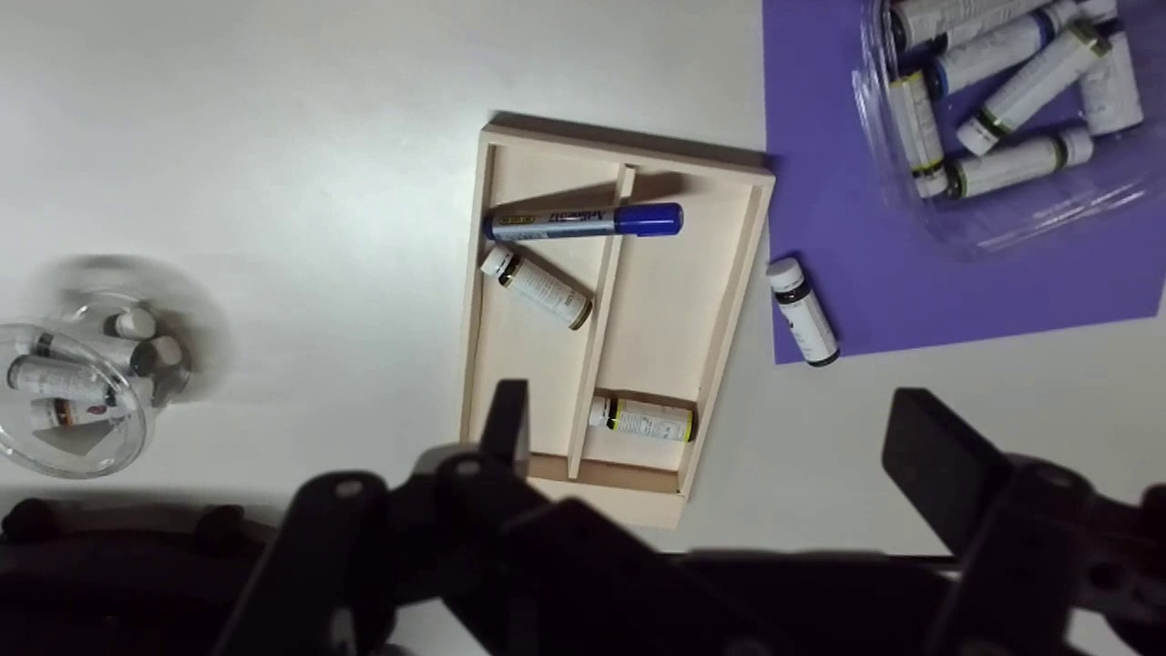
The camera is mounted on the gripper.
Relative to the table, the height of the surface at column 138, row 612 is 0.075 m.
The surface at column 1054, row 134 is 0.022 m above the table.
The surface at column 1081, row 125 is 0.021 m above the table.
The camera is 0.431 m above the table.
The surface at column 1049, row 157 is 0.031 m above the table.
